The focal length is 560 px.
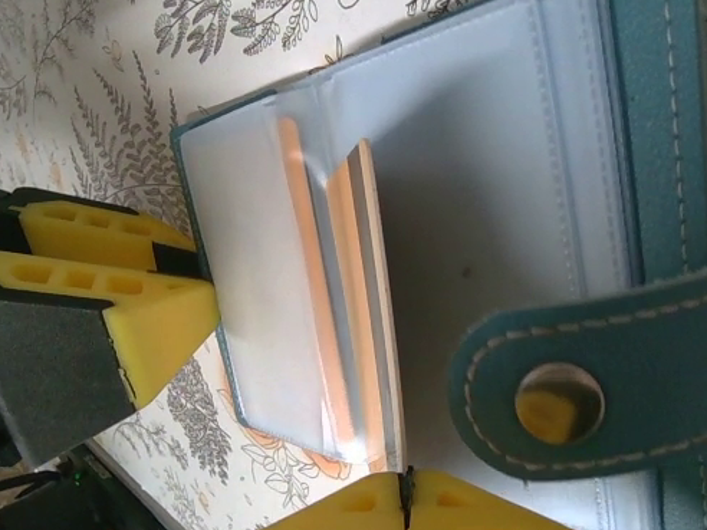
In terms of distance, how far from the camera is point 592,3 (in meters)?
0.078

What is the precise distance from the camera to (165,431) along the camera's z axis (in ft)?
0.963

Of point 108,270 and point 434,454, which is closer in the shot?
point 434,454

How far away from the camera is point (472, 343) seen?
0.073 m

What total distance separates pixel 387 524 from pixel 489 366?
24 mm

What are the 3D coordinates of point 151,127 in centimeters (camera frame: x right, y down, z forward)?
(-7.4, -5.1, 21.5)

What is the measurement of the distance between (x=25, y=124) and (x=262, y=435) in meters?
0.253

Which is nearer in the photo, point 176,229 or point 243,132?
point 243,132

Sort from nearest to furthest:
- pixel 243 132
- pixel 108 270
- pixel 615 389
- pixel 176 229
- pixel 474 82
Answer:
pixel 615 389
pixel 474 82
pixel 243 132
pixel 108 270
pixel 176 229

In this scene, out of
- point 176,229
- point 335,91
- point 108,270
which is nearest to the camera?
point 335,91

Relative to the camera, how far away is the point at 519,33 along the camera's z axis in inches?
3.46

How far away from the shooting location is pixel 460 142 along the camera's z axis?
0.331 ft

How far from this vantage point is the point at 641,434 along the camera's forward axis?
0.219 ft

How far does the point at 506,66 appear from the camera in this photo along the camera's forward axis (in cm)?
9.1

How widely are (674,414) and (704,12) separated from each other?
54mm

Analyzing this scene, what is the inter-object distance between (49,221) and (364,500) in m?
0.153

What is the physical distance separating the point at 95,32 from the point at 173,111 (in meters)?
0.066

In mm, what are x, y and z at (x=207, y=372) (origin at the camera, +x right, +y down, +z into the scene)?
(-59, 44, 233)

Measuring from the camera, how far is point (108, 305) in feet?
0.506

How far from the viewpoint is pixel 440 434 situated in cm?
12.3

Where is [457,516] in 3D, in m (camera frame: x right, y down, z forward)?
(0.014, 0.033, 0.071)

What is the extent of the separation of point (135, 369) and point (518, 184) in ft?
0.393

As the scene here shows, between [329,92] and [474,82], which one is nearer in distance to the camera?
[474,82]
